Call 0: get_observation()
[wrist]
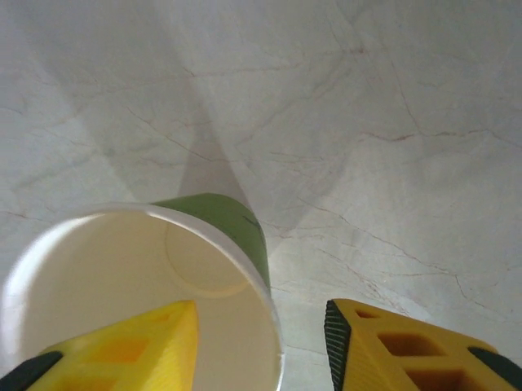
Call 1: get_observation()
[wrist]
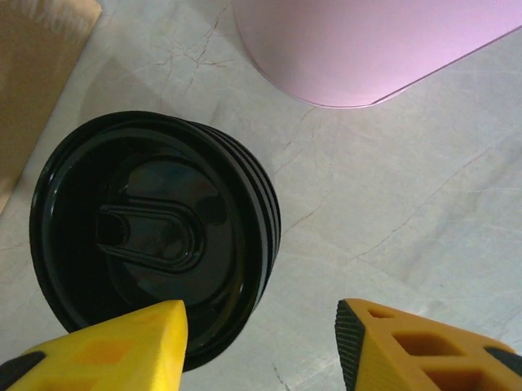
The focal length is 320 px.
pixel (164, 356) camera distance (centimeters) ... 7.3
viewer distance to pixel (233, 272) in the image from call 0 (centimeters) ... 20.1
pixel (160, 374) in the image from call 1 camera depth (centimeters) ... 7.1
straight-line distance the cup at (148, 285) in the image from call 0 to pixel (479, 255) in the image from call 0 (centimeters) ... 19.2
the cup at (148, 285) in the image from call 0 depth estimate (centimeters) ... 17.2
